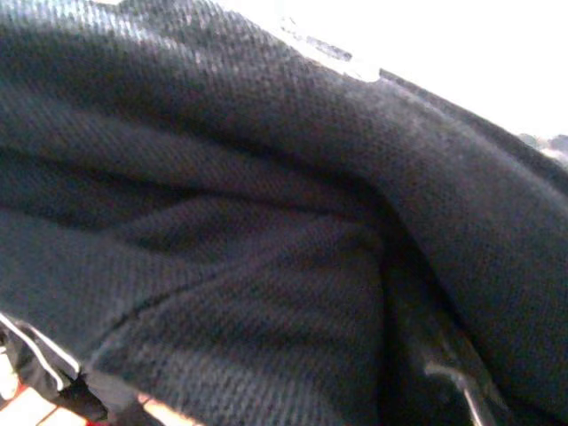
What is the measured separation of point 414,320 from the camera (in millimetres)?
60

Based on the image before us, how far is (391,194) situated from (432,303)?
21 millimetres

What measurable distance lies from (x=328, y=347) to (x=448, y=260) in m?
0.026

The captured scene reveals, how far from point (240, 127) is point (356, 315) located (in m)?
0.036

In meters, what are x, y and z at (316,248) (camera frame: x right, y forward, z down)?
(0.005, 0.058, 0.006)

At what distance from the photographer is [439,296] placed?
0.213ft

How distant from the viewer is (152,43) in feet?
0.178

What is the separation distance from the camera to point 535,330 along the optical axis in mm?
61

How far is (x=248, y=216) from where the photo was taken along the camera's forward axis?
6.1cm

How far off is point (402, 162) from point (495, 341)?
0.120ft

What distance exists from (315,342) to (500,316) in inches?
1.32

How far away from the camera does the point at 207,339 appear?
0.168 ft

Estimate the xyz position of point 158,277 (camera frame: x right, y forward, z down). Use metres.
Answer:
(-0.019, 0.053, 0.010)

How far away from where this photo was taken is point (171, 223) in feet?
0.192

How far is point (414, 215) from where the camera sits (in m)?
0.061

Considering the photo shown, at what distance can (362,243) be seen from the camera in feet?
0.206

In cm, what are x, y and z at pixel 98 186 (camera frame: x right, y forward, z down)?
(-3.1, 5.9, -0.4)
